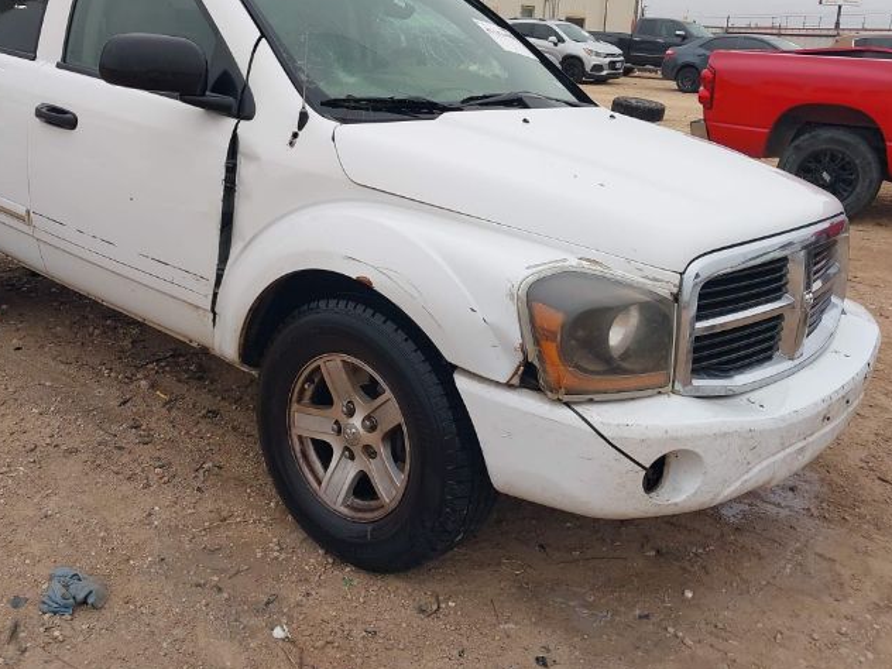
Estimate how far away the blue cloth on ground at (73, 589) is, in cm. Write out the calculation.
Edges: (40, 595), (107, 595)
Physical size ≈ 18.8 cm
Size in pixels = 107 − 40 = 67 px
Focal length ≈ 880 px
Distance = focal length × physical size / size in pixels = 880 × 18.8 / 67 = 246.9 cm
